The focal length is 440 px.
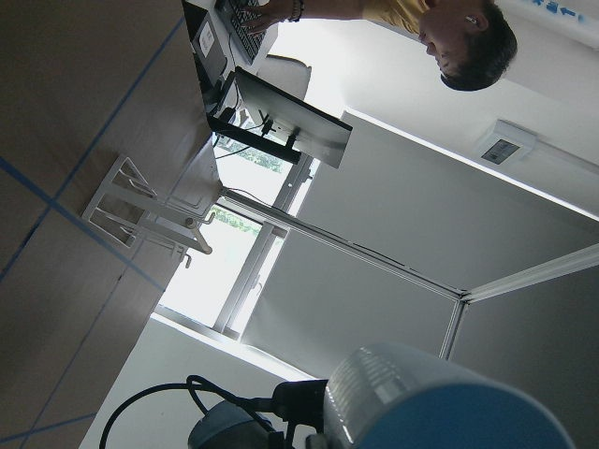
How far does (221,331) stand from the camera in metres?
2.728

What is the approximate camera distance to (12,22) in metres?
0.446

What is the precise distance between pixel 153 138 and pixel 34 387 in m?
0.531

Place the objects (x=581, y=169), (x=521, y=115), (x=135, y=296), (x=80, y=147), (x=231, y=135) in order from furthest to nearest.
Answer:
1. (x=581, y=169)
2. (x=521, y=115)
3. (x=231, y=135)
4. (x=135, y=296)
5. (x=80, y=147)

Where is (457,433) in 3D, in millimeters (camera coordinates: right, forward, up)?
(75, 207, -99)

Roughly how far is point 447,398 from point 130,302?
1.074 metres

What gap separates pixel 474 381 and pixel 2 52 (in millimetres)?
527

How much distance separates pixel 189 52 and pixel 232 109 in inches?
26.21

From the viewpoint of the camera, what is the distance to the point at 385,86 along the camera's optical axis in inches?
105.02

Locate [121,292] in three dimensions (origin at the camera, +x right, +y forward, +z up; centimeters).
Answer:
(-42.9, 104.6, -15.7)

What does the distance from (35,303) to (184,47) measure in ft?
1.722

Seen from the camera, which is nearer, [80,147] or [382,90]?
[80,147]

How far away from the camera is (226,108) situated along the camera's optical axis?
1.494 metres

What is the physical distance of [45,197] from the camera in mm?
619

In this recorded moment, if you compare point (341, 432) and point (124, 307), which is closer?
point (341, 432)

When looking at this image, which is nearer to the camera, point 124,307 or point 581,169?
point 124,307

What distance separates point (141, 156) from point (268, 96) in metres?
0.380

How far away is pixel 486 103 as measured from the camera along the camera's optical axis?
241.7cm

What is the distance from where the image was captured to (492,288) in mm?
1258

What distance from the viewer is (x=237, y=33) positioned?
1.285m

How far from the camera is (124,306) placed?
1.110 m

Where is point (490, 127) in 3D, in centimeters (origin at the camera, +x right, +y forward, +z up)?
(112.4, 256.3, 58.5)

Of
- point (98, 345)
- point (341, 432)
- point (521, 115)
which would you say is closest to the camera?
point (341, 432)
